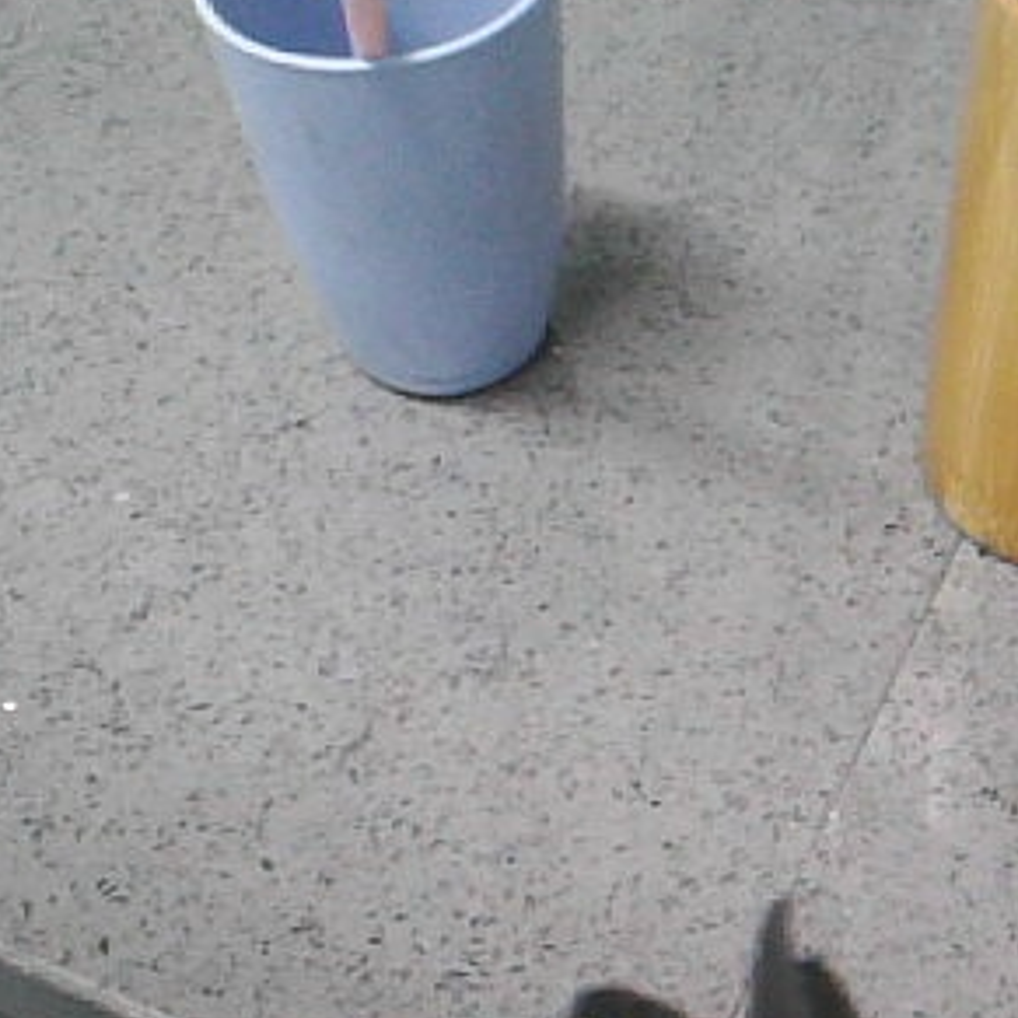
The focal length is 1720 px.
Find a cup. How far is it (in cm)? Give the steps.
Position in the image: (414, 166)
Opposite edges: (247, 139), (562, 121)
Size in pixels = sqrt((562 - 247)^2 + (139 - 121)^2) = 316 px
True size: about 6.9 cm
Distance from the camera = focal length * true size / size in pixels = 1720 * 6.9 / 316 = 37.6 cm
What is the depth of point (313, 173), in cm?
37.5
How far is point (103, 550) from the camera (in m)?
0.413
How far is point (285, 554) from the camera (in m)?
0.410
